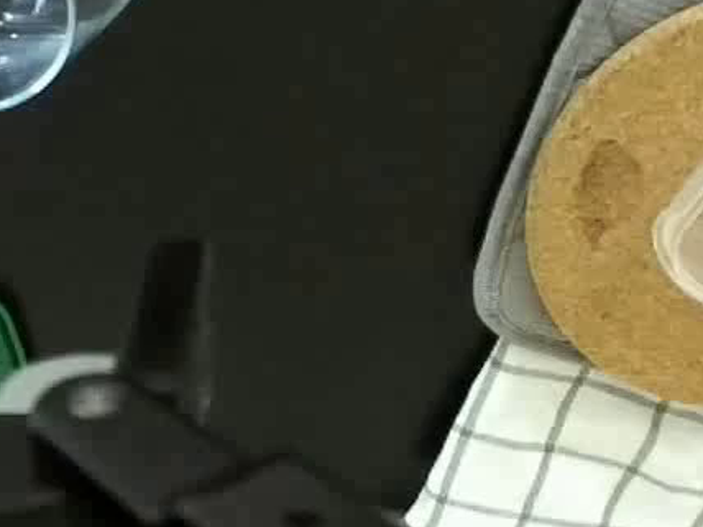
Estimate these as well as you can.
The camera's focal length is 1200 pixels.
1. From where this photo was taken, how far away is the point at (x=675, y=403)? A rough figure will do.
526 mm
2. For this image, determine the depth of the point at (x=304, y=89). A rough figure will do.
459 mm
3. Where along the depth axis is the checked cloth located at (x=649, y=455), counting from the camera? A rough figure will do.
544 mm
